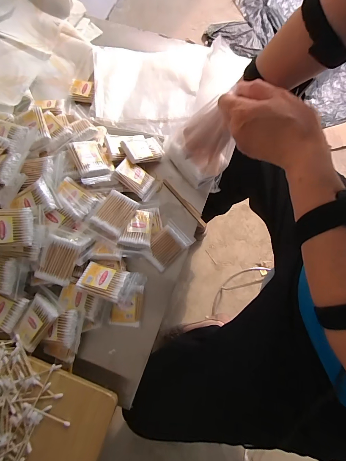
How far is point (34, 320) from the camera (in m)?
0.388
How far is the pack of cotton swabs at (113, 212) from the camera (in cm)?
43.6
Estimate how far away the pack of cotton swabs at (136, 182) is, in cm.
47.6
